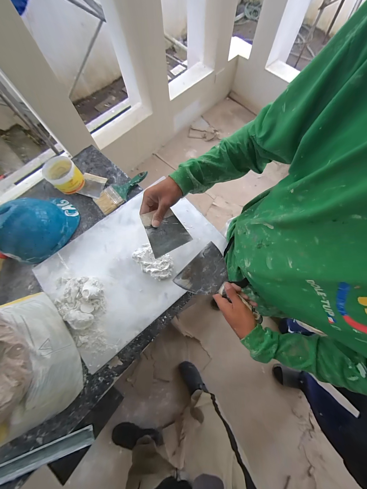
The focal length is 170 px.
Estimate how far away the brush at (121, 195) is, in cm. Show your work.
Edges: (98, 208), (146, 171)
True size across the view ≈ 24.3 cm
Apparent size = √((146 - 98)² + (208 - 171)²) = 61 px
Depth = focal length × true size / apparent size = 170 × 24.3 / 61 = 67.7 cm
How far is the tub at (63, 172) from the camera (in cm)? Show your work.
Edges: (49, 159), (80, 190)
True size across the view ≈ 17.3 cm
Apparent size = √((80 - 49)² + (190 - 159)²) = 44 px
Depth = focal length × true size / apparent size = 170 × 17.3 / 44 = 66.8 cm
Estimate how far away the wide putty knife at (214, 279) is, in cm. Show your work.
Edges: (194, 256), (261, 323)
True size across the view ≈ 22.9 cm
Apparent size = √((261 - 194)² + (323 - 256)²) = 95 px
Depth = focal length × true size / apparent size = 170 × 22.9 / 95 = 41.0 cm
